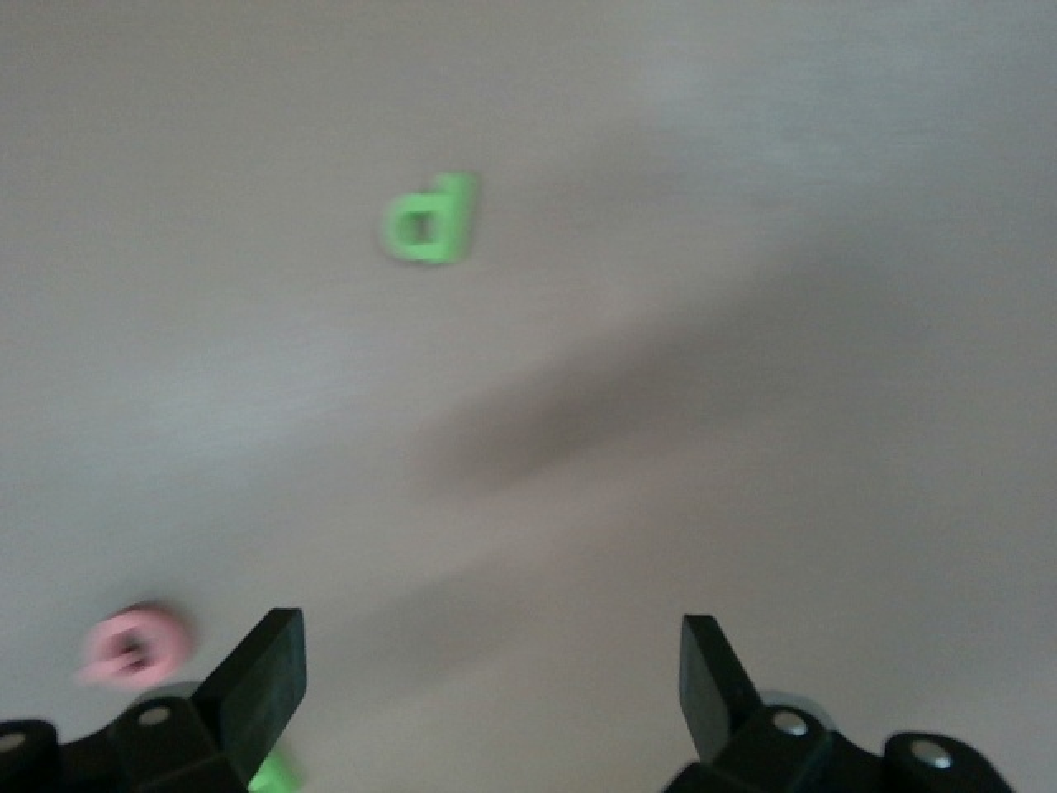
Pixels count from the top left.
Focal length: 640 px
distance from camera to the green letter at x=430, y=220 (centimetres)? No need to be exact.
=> 24 centimetres.
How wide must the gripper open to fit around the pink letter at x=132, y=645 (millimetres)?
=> 44 millimetres.
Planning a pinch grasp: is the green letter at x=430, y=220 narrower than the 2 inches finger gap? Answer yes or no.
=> Yes.
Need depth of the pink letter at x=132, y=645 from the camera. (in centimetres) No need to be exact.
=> 26 centimetres.
